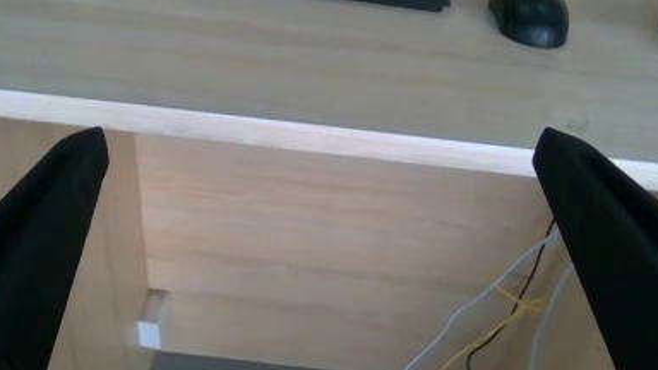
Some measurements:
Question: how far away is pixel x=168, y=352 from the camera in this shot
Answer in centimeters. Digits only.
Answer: 124.5

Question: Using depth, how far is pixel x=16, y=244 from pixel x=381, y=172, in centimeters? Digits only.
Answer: 85.3

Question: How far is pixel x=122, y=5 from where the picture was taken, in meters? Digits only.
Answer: 0.417

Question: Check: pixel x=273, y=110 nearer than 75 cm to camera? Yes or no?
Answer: Yes.

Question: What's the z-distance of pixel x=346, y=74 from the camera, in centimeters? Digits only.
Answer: 36.8

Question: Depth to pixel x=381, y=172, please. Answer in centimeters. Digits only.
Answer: 93.0

